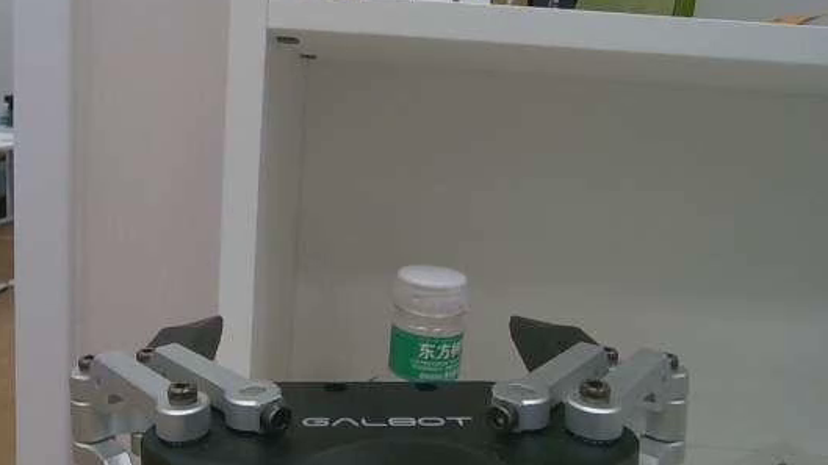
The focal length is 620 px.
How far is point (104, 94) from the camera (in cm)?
54.9
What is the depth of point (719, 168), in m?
0.530
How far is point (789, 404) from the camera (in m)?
0.559
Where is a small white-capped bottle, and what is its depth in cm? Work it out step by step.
Position in the image: (428, 324)
Endpoints: (392, 320), (463, 327)
Apparent size = sqrt((463 - 392)**2 + (327 - 320)**2) = 71 px
True size ~ 3.9 cm
Distance from the camera = focal length * true size / apparent size = 620 * 3.9 / 71 = 34.1 cm
